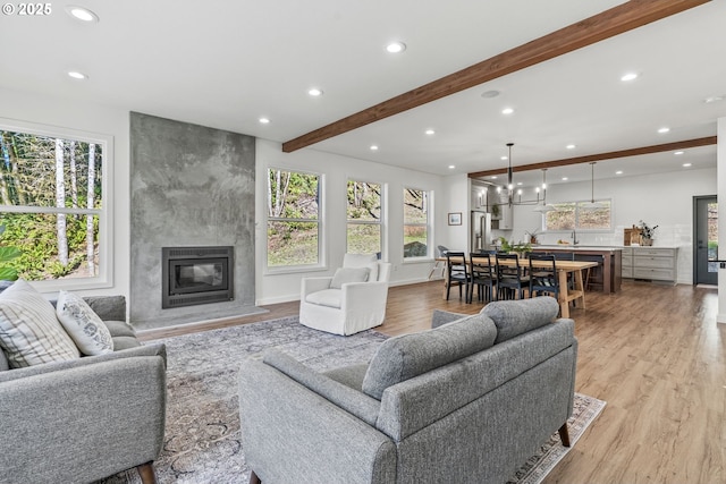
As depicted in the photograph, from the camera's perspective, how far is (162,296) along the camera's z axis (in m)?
4.65

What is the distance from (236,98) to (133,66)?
39.6 inches

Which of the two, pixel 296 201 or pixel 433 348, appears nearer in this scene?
pixel 433 348

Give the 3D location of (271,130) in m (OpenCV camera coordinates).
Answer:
(-1.35, -1.65, 5.12)

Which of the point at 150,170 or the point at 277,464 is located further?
the point at 150,170

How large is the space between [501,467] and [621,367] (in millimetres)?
2383

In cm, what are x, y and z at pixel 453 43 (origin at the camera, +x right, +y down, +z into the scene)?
(71, -157, 273)

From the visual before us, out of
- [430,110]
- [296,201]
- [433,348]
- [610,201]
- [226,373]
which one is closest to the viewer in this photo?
[433,348]

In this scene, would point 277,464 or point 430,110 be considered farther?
point 430,110

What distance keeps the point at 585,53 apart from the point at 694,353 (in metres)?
3.01

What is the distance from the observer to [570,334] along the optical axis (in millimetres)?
1782

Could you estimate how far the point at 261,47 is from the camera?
2.81m

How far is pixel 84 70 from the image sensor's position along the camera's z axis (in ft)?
10.6

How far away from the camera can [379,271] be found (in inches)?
177

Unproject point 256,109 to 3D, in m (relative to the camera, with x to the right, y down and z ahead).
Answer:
(-1.31, -1.64, 4.26)

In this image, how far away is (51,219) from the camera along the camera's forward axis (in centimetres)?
403

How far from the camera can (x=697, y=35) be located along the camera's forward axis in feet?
8.60

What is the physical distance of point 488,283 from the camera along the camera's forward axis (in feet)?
17.8

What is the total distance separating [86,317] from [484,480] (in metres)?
2.07

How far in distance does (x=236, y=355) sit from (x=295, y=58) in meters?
2.74

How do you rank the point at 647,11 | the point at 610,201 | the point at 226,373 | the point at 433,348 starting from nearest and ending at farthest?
the point at 433,348, the point at 647,11, the point at 226,373, the point at 610,201

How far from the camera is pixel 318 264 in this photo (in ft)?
20.9

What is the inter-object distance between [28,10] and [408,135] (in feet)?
14.0
